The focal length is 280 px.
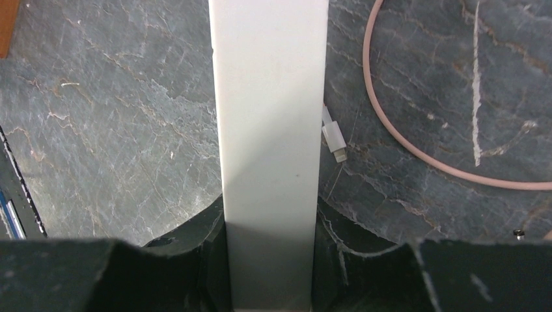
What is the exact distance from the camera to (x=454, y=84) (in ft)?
0.397

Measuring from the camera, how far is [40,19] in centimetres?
29.2

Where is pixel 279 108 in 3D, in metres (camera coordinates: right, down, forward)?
(0.001, -0.014, 0.080)

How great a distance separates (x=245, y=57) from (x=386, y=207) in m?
0.103

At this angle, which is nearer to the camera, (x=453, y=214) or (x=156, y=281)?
(x=156, y=281)

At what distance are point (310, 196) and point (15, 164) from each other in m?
0.425

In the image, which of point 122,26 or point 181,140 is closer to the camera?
point 181,140

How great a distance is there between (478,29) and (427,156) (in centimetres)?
5.6

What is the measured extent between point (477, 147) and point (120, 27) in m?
0.261

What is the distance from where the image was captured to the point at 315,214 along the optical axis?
0.093m

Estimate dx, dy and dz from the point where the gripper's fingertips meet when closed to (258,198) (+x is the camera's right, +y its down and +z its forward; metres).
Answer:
(-0.004, -0.003, -0.059)

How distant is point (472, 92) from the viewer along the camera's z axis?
118 mm

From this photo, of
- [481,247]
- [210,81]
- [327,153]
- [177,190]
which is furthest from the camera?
[177,190]

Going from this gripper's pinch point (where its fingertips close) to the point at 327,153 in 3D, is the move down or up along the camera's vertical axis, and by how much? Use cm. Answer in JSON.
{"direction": "up", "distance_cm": 1.8}

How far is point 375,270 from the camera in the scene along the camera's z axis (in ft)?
0.151

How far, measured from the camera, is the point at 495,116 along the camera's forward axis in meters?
0.115

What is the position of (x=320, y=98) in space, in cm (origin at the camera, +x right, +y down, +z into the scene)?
(1.3, -1.6, 7.9)

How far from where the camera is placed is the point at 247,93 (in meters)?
0.078

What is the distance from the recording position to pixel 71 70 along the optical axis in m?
0.270

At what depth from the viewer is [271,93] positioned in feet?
0.256

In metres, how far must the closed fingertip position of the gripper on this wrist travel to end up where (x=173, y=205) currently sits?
0.100

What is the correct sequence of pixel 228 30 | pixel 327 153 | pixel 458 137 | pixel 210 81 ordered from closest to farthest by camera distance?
pixel 228 30, pixel 458 137, pixel 327 153, pixel 210 81

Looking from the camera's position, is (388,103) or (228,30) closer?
(228,30)

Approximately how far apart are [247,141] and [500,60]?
0.359ft

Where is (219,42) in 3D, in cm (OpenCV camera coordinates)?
(-1.4, -3.0, 7.3)

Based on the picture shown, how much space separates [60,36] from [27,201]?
20.4 cm

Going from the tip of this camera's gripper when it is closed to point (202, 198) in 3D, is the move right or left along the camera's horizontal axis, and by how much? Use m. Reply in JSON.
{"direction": "left", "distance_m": 0.049}
